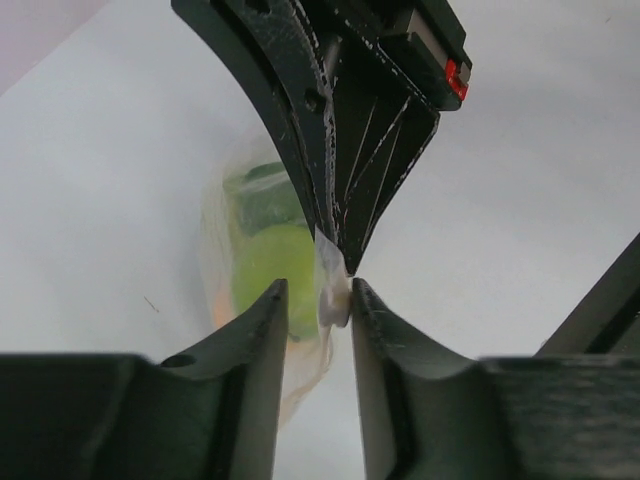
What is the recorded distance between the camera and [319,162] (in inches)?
5.72

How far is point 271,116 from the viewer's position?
14.7cm

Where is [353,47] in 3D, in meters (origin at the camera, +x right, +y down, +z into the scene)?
(0.010, -0.066, 0.132)

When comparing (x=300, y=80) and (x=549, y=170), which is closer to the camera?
(x=300, y=80)

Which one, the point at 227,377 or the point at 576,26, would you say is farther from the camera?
the point at 576,26

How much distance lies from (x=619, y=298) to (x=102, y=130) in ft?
1.98

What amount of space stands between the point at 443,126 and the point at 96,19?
49.9 centimetres

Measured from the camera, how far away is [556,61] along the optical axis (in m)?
0.44

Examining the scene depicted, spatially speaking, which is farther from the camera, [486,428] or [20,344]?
[20,344]

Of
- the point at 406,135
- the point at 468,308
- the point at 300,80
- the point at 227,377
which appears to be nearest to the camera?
the point at 227,377

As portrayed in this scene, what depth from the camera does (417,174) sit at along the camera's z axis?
0.42 meters

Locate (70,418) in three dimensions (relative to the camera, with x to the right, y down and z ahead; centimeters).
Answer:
(-2.1, 1.4, 3.1)

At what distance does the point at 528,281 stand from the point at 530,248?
3.4cm

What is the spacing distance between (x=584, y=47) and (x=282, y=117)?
462 millimetres

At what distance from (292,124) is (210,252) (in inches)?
12.12

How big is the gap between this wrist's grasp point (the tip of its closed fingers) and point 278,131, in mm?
63

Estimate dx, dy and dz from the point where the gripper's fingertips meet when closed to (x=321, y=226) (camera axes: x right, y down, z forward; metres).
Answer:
(0.001, -0.025, 0.012)

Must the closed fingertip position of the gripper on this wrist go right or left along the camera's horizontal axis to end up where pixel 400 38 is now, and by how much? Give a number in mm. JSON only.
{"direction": "right", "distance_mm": 27}

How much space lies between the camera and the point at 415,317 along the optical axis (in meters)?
0.38

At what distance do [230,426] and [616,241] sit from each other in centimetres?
44.1

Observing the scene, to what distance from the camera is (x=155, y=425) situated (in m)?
0.04

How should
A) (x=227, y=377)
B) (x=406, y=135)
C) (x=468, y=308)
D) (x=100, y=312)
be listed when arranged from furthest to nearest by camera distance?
(x=100, y=312), (x=468, y=308), (x=406, y=135), (x=227, y=377)

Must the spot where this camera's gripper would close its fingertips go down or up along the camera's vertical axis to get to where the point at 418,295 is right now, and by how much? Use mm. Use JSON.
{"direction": "down", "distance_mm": 34}

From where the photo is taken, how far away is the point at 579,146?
0.41 metres

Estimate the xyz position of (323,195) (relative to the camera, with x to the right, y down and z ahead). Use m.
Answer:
(0.000, -0.019, 0.152)

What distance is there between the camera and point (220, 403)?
0.05 meters

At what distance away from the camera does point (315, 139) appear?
0.461ft
